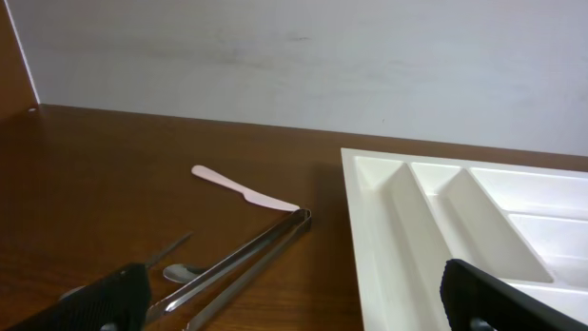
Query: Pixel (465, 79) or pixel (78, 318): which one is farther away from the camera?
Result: Pixel (465, 79)
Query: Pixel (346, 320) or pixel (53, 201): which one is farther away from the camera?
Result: Pixel (53, 201)
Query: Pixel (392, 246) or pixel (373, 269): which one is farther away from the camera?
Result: Pixel (392, 246)
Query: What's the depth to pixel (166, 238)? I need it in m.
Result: 0.335 m
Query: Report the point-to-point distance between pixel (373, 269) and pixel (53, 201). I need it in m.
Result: 0.379 m
